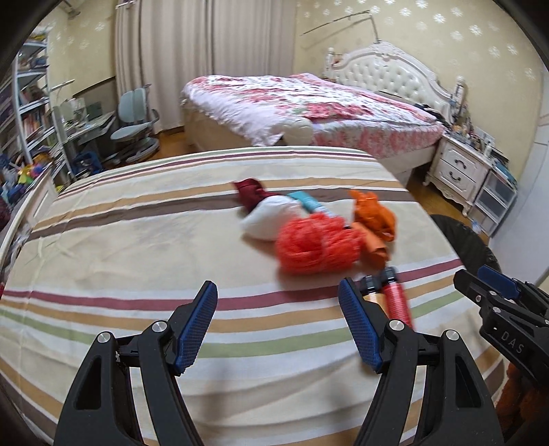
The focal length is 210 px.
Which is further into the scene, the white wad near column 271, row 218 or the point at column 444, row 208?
The point at column 444, row 208 is further away.

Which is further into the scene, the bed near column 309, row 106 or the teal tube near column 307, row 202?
The bed is further away.

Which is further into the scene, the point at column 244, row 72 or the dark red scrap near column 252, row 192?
The point at column 244, row 72 is further away.

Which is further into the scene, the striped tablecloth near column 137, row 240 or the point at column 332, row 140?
The point at column 332, row 140 is further away.

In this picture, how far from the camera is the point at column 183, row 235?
Estimated at 22.1 cm.

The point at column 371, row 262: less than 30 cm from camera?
Yes.

